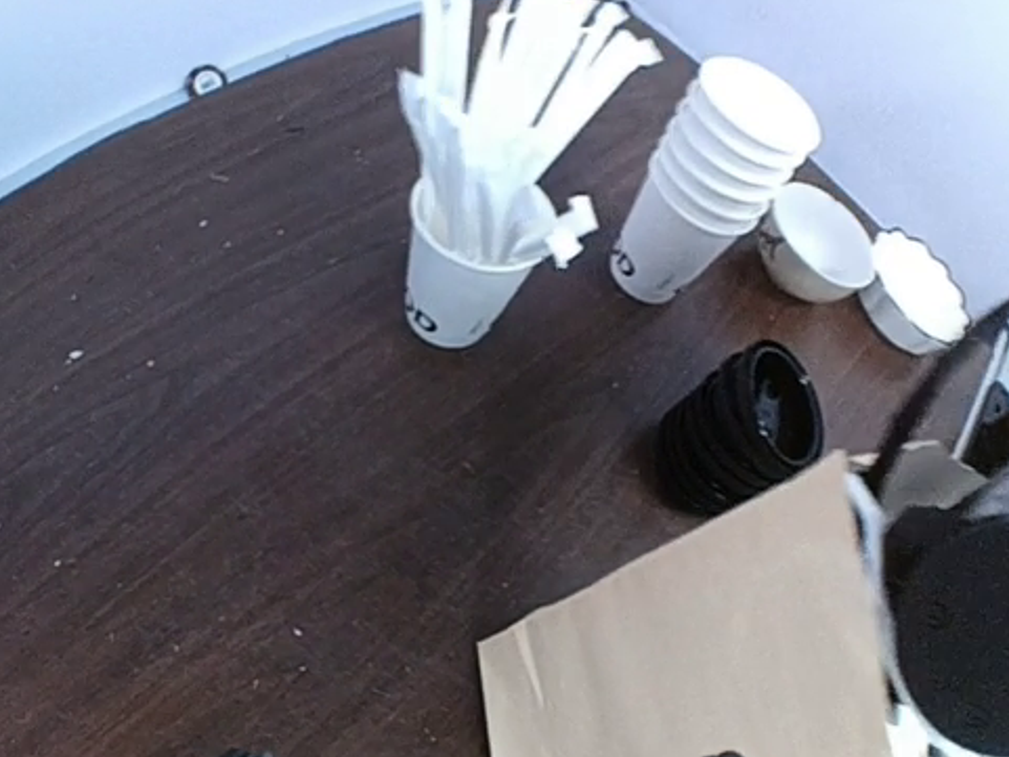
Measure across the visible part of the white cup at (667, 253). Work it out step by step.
Real size ≈ 6.6 cm
Edge pixels: (627, 220), (695, 277)
Apparent size = √((695 - 627)² + (277 - 220)²) = 89 px
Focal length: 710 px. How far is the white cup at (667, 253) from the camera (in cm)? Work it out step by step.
Depth = focal length × real size / apparent size = 710 × 6.6 / 89 = 52.7 cm
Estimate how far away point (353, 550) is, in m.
0.415
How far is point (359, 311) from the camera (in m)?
0.485
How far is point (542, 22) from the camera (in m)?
0.335
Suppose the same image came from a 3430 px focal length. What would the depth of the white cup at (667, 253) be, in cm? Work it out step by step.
Depth = focal length × real size / apparent size = 3430 × 6.6 / 89 = 254.4 cm
